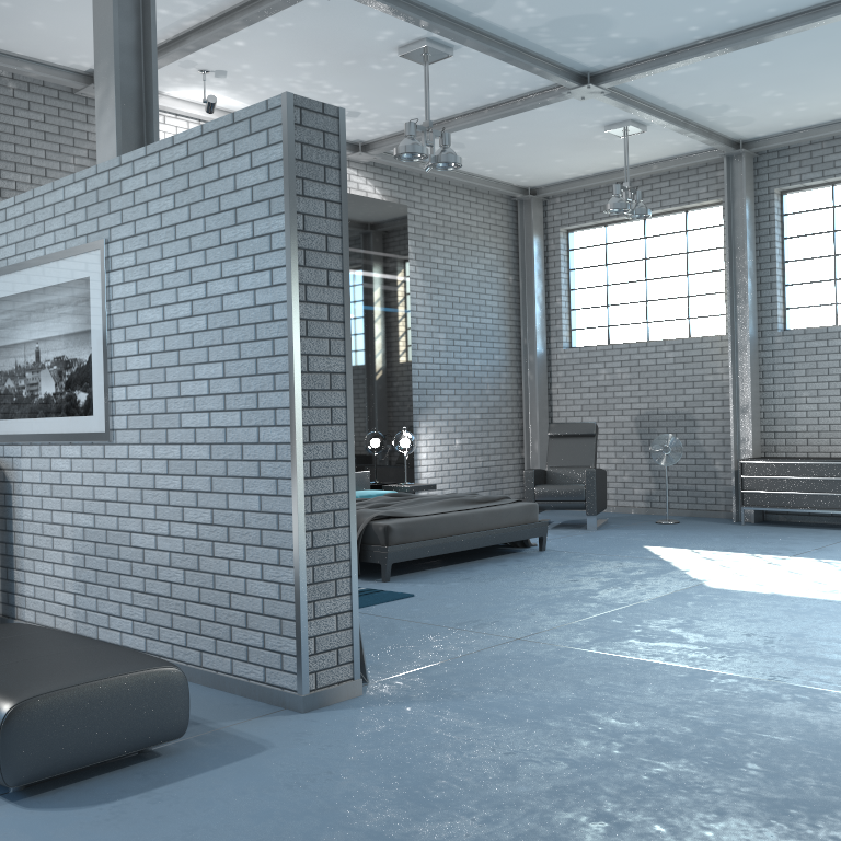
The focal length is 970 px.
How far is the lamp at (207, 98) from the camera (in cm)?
780.4
